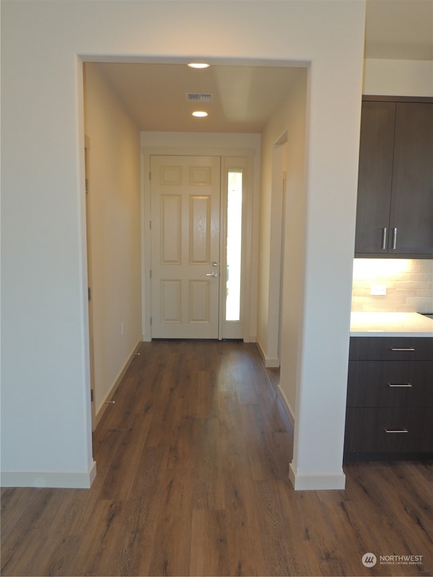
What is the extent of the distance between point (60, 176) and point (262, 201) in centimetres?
323

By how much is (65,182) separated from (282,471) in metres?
2.14

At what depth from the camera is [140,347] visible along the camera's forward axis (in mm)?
5426

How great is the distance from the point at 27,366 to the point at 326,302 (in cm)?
170

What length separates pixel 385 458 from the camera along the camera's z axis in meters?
2.87

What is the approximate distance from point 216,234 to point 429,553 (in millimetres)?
4104

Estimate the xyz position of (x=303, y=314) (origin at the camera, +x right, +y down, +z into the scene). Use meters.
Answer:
(0.48, 0.15, 2.43)

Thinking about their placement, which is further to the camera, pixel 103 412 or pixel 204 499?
pixel 103 412

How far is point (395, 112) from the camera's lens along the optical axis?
2.76 meters

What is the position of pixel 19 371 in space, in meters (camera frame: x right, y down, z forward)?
(-1.10, 0.46, 2.44)

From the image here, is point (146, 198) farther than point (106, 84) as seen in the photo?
Yes

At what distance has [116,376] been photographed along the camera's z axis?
409 centimetres

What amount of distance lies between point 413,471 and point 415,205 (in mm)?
1691

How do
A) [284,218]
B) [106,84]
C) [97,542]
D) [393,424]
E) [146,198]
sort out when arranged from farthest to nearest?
[146,198]
[284,218]
[106,84]
[393,424]
[97,542]

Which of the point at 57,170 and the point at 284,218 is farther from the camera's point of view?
the point at 284,218

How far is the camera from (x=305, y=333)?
2.43 meters

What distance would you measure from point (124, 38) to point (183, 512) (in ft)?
8.13

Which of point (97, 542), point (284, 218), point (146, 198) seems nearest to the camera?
point (97, 542)

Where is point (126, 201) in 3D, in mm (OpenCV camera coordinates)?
(-926, -895, 4492)

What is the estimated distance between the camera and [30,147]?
2.29 metres

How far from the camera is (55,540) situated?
213cm

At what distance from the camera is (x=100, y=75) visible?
10.8ft

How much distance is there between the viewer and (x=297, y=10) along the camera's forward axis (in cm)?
221
